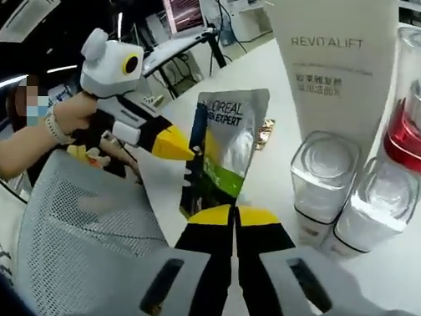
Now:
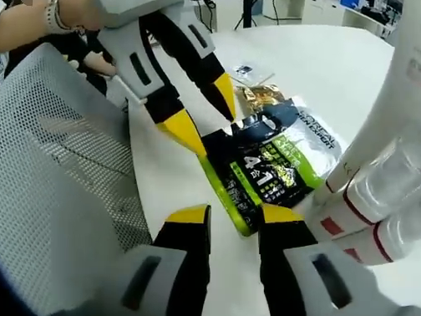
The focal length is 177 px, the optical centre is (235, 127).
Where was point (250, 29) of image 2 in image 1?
[222, 69]
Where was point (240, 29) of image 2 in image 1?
[215, 72]
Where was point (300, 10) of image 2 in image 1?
[268, 22]
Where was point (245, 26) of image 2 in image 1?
[220, 65]
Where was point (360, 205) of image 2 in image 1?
[306, 212]
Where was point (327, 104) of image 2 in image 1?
hidden
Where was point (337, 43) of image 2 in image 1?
hidden
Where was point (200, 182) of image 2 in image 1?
hidden
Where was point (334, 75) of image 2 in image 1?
hidden
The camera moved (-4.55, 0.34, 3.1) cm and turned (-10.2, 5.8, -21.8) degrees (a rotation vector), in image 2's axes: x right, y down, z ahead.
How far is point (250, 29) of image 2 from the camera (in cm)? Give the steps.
In image 1: (222, 69)
Lens distortion: too large to triangulate
Estimated depth ≈ 45.7 cm
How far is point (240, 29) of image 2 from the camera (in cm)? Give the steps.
In image 1: (215, 72)
Lens distortion: too large to triangulate
Estimated depth ≈ 45.8 cm
